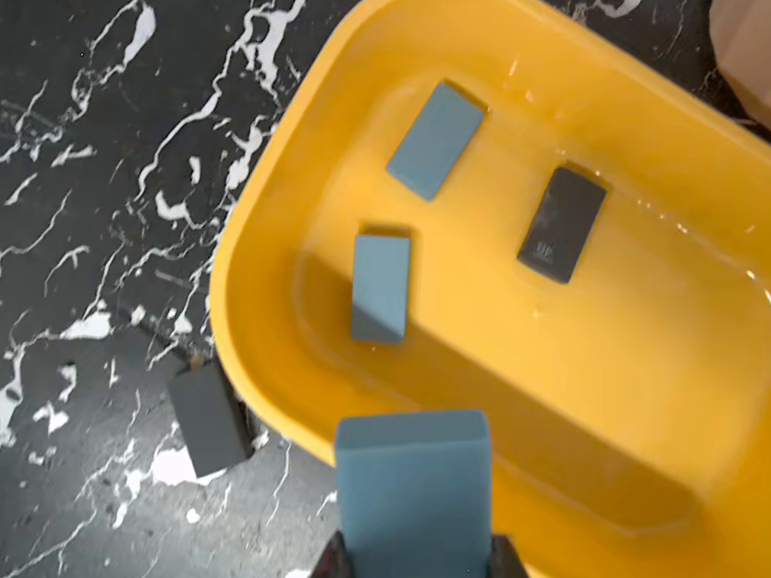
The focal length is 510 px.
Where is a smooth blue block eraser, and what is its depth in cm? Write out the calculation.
Position in the image: (411, 459)
Edges: (344, 542), (490, 535)
Span in pixels = √((490 − 344)² + (542 − 535)²) = 146 px
Actual span ≈ 2.4 cm
Depth = focal length × actual span ÷ span in pixels = 510 × 2.4 ÷ 146 = 8.4 cm
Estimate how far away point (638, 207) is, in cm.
23.8
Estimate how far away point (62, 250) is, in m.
0.234
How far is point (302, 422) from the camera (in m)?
0.175
